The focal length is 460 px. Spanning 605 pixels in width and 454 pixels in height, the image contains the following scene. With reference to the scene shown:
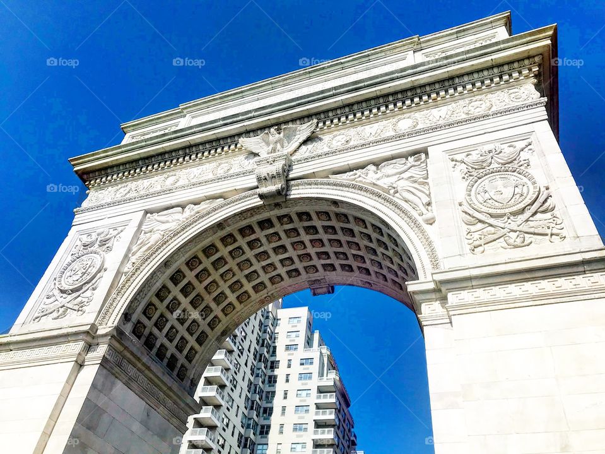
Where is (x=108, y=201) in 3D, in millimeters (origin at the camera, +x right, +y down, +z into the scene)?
(-7344, -954, 17427)

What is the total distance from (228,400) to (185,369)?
104 feet

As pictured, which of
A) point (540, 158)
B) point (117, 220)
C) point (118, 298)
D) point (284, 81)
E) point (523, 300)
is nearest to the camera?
point (523, 300)

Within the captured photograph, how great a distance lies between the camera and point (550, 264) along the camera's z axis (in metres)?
9.30

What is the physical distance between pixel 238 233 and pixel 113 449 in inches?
284

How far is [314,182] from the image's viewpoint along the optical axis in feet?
47.0

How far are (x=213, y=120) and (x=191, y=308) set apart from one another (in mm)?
7081

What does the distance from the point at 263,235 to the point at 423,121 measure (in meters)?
6.39

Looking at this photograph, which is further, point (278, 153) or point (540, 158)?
point (278, 153)

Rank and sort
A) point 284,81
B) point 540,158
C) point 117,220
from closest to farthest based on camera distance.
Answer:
point 540,158 → point 117,220 → point 284,81

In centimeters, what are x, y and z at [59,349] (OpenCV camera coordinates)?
(-678, 341, 1286)

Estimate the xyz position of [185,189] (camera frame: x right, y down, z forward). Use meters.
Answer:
(-4.14, -1.31, 16.28)

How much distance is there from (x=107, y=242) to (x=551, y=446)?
13841 millimetres

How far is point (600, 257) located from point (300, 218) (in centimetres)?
864

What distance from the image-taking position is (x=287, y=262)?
16766mm

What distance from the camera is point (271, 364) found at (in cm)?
5738

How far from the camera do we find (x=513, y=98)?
1340 centimetres

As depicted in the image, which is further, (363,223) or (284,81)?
(284,81)

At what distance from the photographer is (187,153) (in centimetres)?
1758

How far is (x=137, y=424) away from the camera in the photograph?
1342 centimetres

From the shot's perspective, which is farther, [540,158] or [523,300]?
[540,158]

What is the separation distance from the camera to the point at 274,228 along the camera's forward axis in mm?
15618

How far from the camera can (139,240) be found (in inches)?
610
